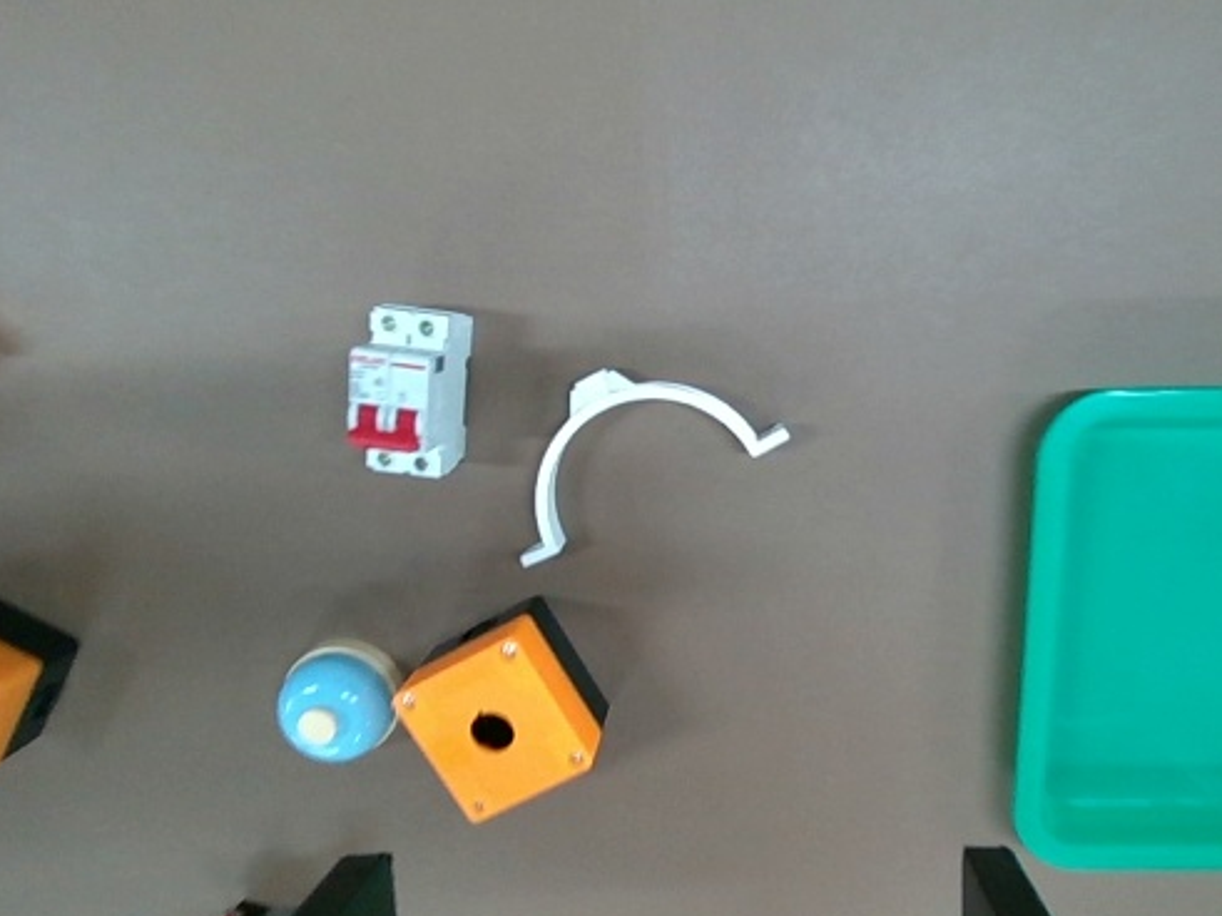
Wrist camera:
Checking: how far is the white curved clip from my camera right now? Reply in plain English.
That's 47.7 cm.
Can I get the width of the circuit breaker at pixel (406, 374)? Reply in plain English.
Close to 5.8 cm.
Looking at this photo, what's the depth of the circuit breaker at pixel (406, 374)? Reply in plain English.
Somewhere near 42.8 cm.
